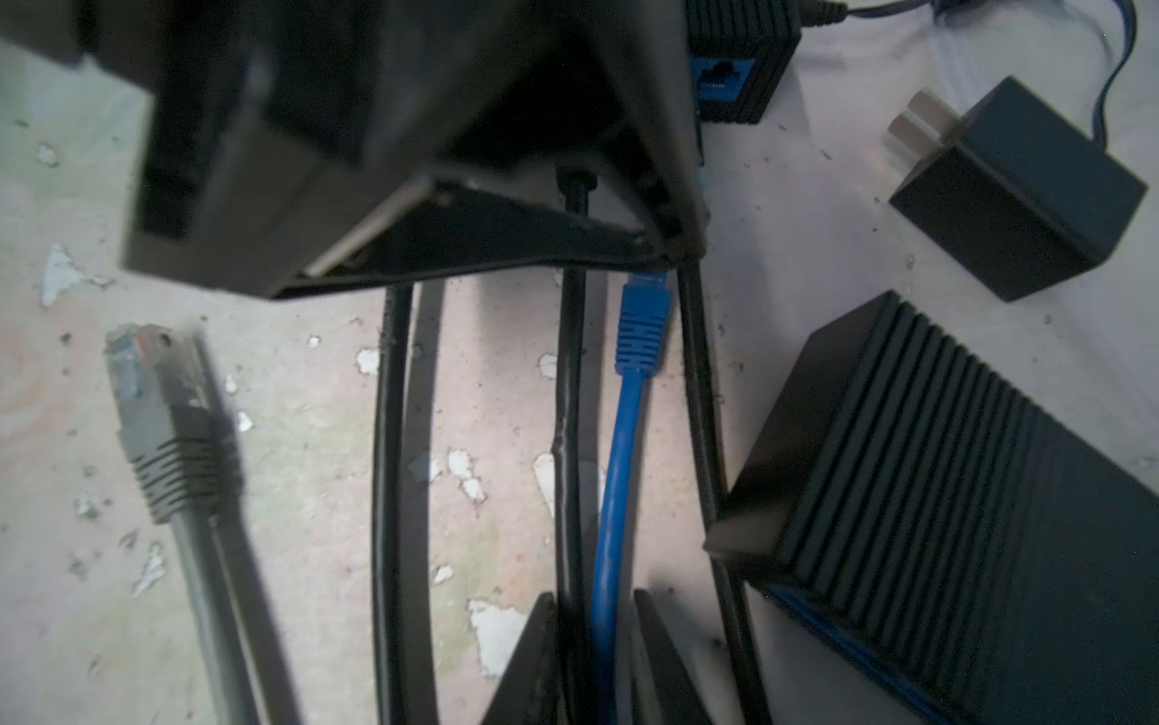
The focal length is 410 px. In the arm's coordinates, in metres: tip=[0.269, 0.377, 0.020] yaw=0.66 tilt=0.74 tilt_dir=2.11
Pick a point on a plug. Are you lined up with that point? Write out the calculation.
Plug: at (1020, 197)
Going straight down, the gripper lands at: (584, 612)
Error right in the image: about 0.117 m
Error up in the image: about 0.097 m
Image right, in the arm's axes = (cos(yaw), sin(yaw)) = (cos(0.66), sin(0.66)) = (0.790, 0.613)
Image up, in the arm's axes = (-sin(yaw), cos(yaw)) = (-0.613, 0.790)
Move = error right * image right + error up * image up = 0.117 * (0.790, 0.613) + 0.097 * (-0.613, 0.790) = (0.033, 0.148) m
Goal = tip + move = (0.269, 0.377) + (0.033, 0.148) = (0.302, 0.525) m
Distance to move = sqrt(0.033^2 + 0.148^2) = 0.152 m
Lined up (within 0.02 m)? 0.152 >= 0.02, so no
